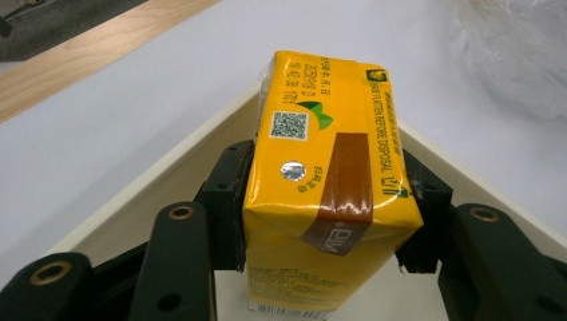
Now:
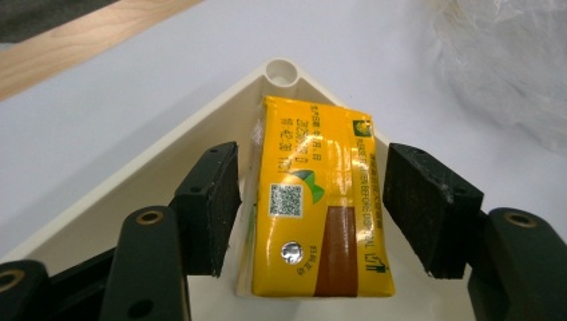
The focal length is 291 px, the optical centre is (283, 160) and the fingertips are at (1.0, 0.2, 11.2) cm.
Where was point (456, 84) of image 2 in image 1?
[486, 77]
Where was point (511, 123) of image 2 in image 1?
[552, 116]
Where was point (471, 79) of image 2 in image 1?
[503, 70]
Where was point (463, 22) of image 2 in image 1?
[493, 8]
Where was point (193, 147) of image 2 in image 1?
[210, 154]
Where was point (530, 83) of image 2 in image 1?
out of view
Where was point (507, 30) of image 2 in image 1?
[548, 12]
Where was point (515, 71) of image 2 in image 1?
[557, 58]
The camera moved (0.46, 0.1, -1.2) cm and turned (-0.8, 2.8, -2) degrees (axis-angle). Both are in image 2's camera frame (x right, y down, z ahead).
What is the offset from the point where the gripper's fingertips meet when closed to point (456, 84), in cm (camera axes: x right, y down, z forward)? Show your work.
Same point in image 1: (486, 77)
Lens distortion: small
Without the rotation = (486, 77) rotated by (0.8, -2.8, 2) degrees = (469, 82)
Disparity in x = 469 − 456 = 13 px
Pixels from centre = 469 − 283 = 186 px
Depth = (focal length × move right − pixels from centre × move ahead) / disparity = (291 × 0.46 − 186 × (-1.2)) / 13 = (133.86 − (-223.2)) / 13 = 357.06 / 13 = 27.5 cm
Right of the camera ≈ 16.5 cm
Down from the camera ≈ -7.2 cm
Offset = (right, down, depth) − fingertips = (16.5, -7.2, 27.5) − (1.0, 0.2, 11.2) = (15.5, -7.4, 16.3) cm
Between the fingers? no
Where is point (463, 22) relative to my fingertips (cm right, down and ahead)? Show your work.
Same point in image 1: (493, 8)
Lens distortion: small
Without the rotation = (493, 8) rotated by (0.8, -2.8, 2) degrees = (479, 15)
Disparity in x = 479 − 463 = 16 px
Pixels from centre = 479 − 283 = 196 px
Depth = (focal length × move right − pixels from centre × move ahead) / disparity = (291 × 0.46 − 196 × (-1.2)) / 16 = (133.86 − (-235.2)) / 16 = 369.06 / 16 = 23.1 cm
Right of the camera ≈ 14.4 cm
Down from the camera ≈ -11.1 cm
Offset = (right, down, depth) − fingertips = (14.4, -11.1, 23.1) − (1.0, 0.2, 11.2) = (13.4, -11.3, 11.9) cm
Between the fingers? no
